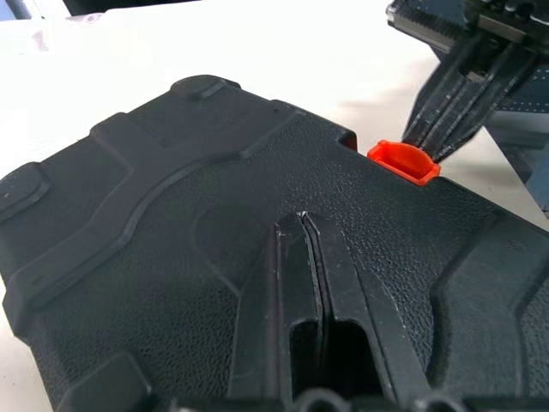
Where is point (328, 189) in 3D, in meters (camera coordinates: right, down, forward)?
(0.020, -0.005, 0.120)

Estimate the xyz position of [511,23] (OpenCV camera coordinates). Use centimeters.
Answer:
(9.5, -7.1, 13.2)

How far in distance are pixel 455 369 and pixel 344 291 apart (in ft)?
0.106

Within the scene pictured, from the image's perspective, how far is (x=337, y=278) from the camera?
6.8 centimetres

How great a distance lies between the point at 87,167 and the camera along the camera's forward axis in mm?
143

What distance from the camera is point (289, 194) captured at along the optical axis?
0.394ft

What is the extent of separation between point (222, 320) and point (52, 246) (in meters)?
0.069

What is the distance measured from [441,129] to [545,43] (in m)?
0.047

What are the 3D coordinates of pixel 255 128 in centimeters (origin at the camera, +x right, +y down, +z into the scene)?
(-0.7, -3.3, 14.7)

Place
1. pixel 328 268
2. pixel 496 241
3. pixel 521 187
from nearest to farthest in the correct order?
pixel 328 268, pixel 496 241, pixel 521 187

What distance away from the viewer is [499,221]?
4.15 inches

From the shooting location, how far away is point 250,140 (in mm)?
142

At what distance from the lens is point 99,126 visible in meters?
0.159

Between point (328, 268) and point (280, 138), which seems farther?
point (280, 138)

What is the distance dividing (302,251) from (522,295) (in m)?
0.063

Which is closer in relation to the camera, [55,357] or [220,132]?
[55,357]

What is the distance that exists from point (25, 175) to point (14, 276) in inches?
2.10

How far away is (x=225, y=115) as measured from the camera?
155 mm

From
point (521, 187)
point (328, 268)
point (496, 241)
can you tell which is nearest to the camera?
point (328, 268)

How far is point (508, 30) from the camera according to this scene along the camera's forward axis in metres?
0.133

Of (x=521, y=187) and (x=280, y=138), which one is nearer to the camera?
(x=280, y=138)

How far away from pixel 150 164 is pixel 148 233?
0.112 ft

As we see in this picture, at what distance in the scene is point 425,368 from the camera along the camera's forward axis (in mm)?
72
